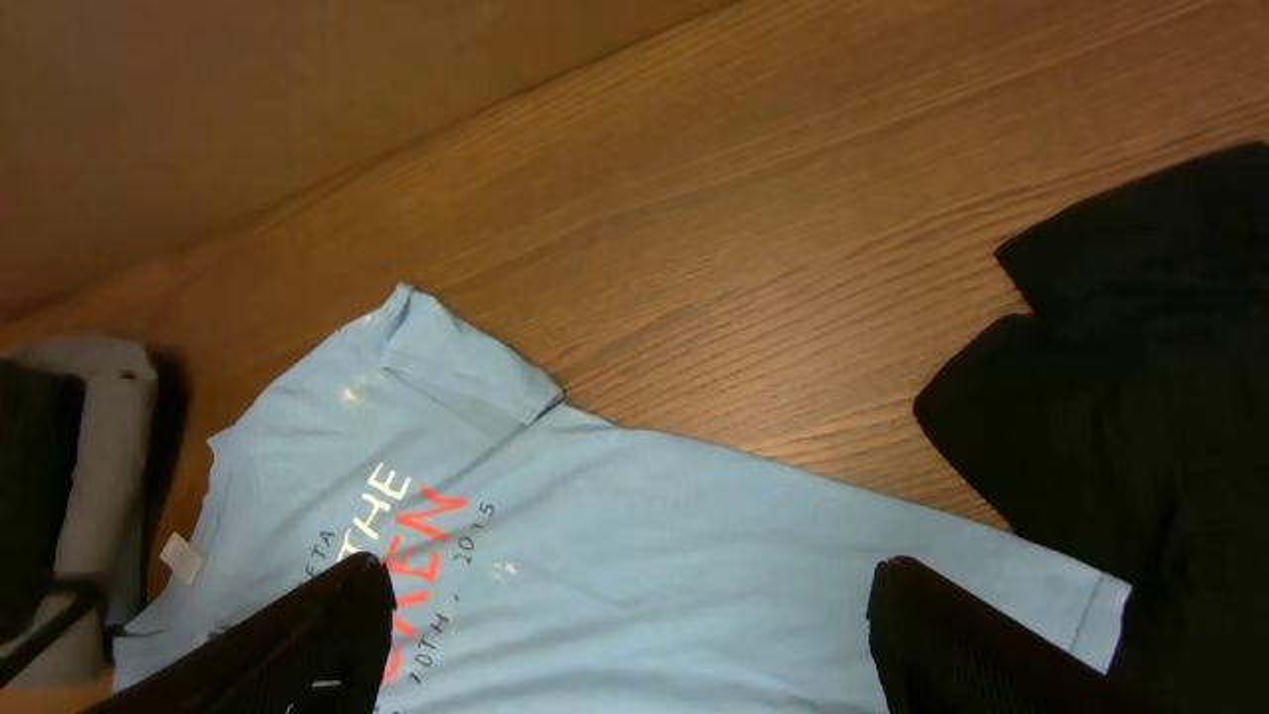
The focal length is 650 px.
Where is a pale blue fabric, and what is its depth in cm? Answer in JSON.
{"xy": [659, 592], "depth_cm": 47.9}
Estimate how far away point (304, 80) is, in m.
0.515
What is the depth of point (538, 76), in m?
0.590
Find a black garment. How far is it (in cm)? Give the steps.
Pixel: (42, 397)
Edges: (41, 373), (41, 599)
Size in pixels = 599 − 373 = 226 px
Real size ≈ 19.5 cm
Depth = focal length × real size / size in pixels = 650 × 19.5 / 226 = 56.1 cm
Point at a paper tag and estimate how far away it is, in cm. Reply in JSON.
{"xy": [183, 558], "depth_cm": 59.5}
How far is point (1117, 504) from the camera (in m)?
0.408
